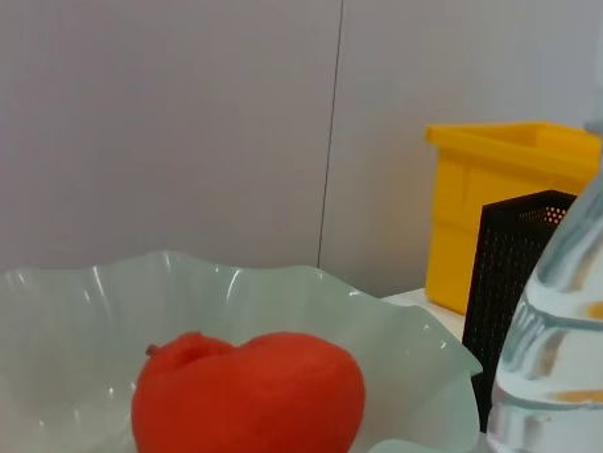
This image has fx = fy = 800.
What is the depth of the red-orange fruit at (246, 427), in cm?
28.5
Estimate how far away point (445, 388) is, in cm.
31.9
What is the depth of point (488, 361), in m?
0.38
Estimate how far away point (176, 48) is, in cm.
42.7
